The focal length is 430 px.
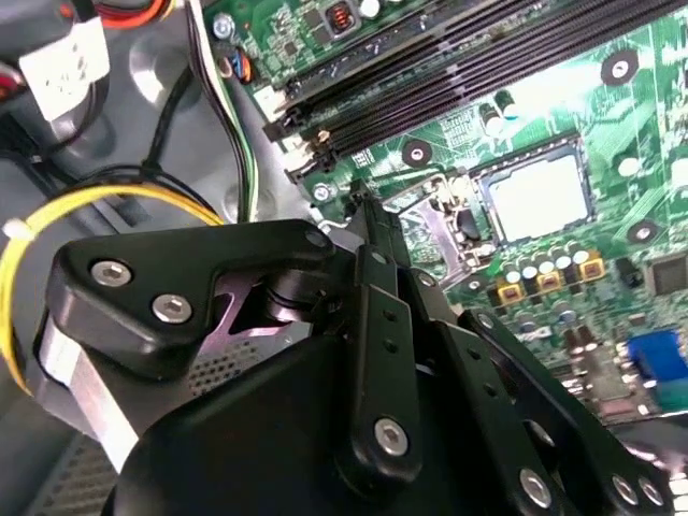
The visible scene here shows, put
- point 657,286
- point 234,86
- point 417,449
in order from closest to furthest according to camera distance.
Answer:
point 417,449
point 234,86
point 657,286

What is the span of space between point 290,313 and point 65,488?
10.1cm

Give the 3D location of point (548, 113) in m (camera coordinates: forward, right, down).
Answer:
(0.158, 0.077, -0.053)

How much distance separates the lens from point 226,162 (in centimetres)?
19.4

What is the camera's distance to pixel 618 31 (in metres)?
0.136

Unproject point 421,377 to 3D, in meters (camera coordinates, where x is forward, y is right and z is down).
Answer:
(0.092, 0.017, 0.027)

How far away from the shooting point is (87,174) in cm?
20.4

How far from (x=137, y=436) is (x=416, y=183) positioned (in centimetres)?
14.5

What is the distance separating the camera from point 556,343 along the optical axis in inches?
9.05

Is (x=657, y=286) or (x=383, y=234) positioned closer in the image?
(x=383, y=234)

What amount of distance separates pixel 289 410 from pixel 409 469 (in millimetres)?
20

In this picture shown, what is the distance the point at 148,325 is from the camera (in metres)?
0.067

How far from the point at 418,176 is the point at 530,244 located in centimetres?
6.2

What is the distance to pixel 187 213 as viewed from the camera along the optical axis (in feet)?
0.699

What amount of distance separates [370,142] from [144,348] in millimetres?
123

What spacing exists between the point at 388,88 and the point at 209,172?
0.303ft

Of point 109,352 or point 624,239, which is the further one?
point 624,239

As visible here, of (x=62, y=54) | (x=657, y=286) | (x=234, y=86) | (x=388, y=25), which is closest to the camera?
(x=62, y=54)

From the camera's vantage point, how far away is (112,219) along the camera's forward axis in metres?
0.219

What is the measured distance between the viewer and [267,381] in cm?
7.1

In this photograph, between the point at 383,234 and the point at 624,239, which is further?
the point at 624,239

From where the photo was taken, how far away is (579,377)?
9.10 inches

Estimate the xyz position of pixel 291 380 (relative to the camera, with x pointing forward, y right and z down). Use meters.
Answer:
(0.073, -0.009, 0.021)
